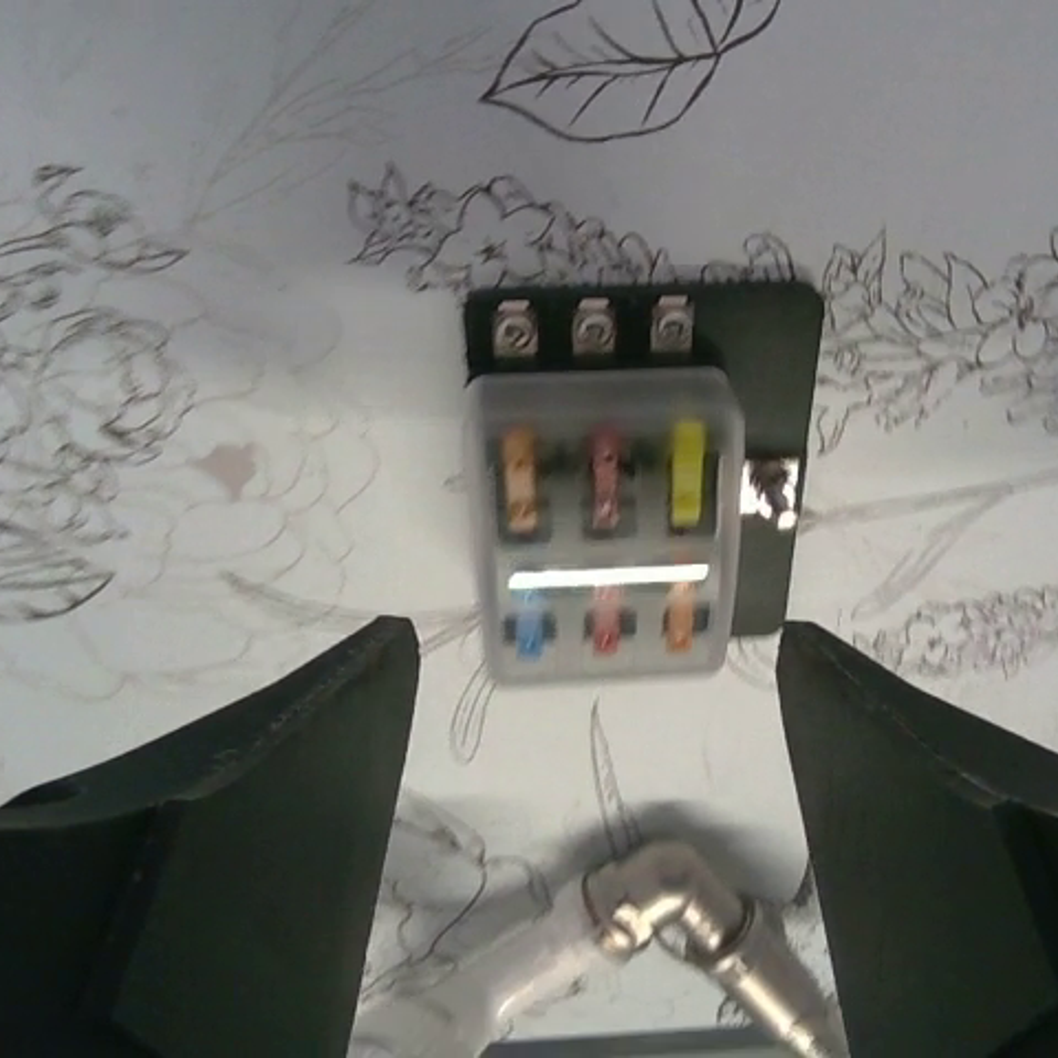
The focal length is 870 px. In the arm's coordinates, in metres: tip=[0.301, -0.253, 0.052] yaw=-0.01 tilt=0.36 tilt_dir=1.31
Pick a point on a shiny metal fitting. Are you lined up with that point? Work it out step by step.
Shiny metal fitting: pixel (512, 325)
Where the gripper would land: (563, 579)
Error right in the picture ≈ -0.007 m
Error up in the picture ≈ 0.044 m
Picture right, in the arm's axes = (cos(yaw), sin(yaw)) = (cos(-0.01), sin(-0.01)) = (1.000, -0.010)
Picture up, in the arm's axes = (-sin(yaw), cos(yaw)) = (0.010, 1.000)
Move = error right × picture right + error up × picture up = -0.007 × (1.000, -0.010) + 0.044 × (0.010, 1.000) = (-0.007, 0.044) m
Goal = tip + move = (0.301, -0.253) + (-0.007, 0.044) = (0.294, -0.209) m
Length of the move = √((-0.007)² + 0.044²) = 0.045 m
Lined up (within 0.02 m)? 0.045 ≥ 0.02, so no
